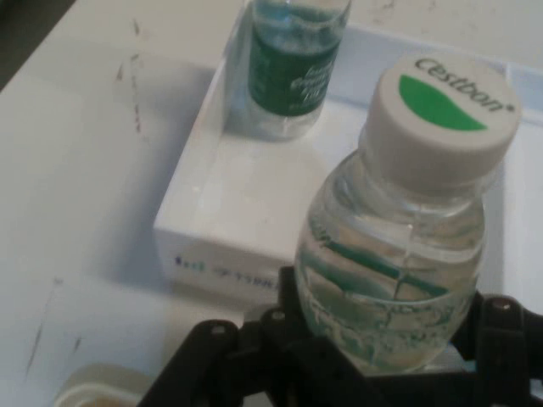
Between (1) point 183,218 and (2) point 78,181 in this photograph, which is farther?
(2) point 78,181

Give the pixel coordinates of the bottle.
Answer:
(407, 255)

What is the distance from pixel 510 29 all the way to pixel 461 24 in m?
0.05

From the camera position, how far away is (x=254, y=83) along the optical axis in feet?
1.18

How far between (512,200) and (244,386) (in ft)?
0.79

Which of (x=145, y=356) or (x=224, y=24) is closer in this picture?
(x=145, y=356)

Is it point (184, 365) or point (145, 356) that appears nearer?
point (184, 365)

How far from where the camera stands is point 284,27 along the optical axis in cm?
30.7

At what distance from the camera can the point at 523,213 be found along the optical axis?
316mm

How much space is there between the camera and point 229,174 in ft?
1.25

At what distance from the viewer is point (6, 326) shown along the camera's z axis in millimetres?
308

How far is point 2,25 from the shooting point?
500 mm

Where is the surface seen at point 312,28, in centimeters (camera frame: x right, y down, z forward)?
(2.4, -10.4, 30.6)

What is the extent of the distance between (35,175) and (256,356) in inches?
11.51

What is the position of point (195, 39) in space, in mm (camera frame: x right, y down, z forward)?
(-67, -142, 448)

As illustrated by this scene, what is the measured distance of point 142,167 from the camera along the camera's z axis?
376mm

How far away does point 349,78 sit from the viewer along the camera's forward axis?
40.8 cm

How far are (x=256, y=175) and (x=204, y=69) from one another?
0.370ft
